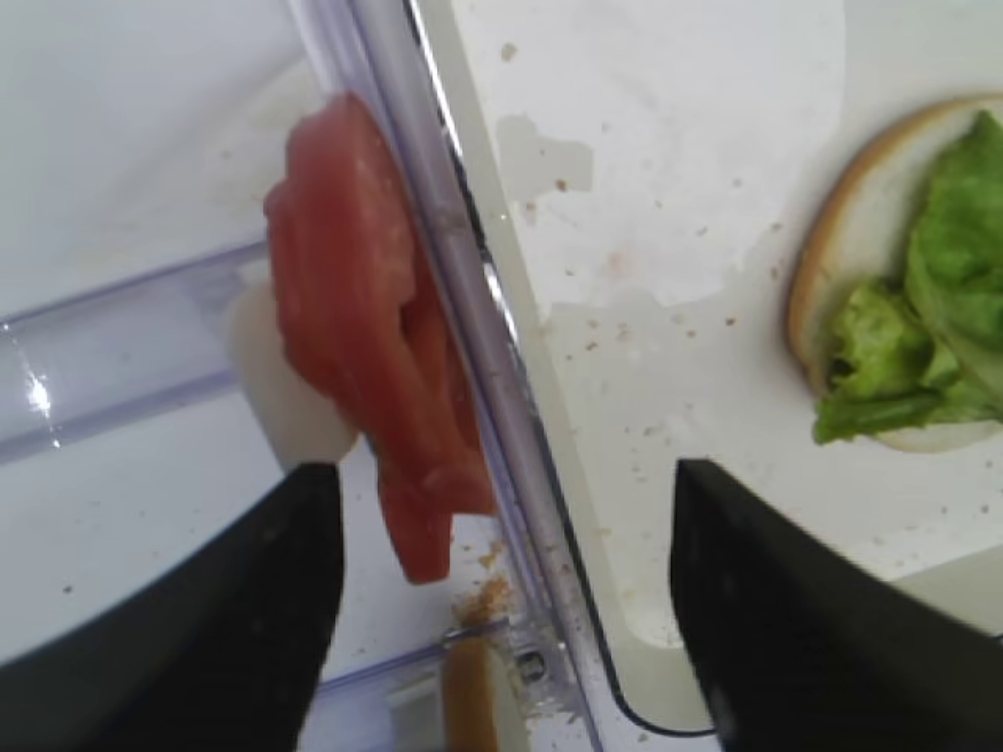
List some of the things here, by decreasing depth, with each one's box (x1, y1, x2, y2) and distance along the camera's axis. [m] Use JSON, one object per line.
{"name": "clear plastic container", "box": [0, 0, 600, 752], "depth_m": 0.192}
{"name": "white cutting board", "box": [456, 0, 1003, 730], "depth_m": 0.188}
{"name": "bread bun", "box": [442, 638, 530, 752], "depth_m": 0.187}
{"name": "bread bun", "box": [788, 96, 1003, 453], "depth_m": 0.186}
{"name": "green lettuce leaf", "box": [815, 113, 1003, 443], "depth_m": 0.180}
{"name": "red tomato slice", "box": [265, 96, 494, 583], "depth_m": 0.129}

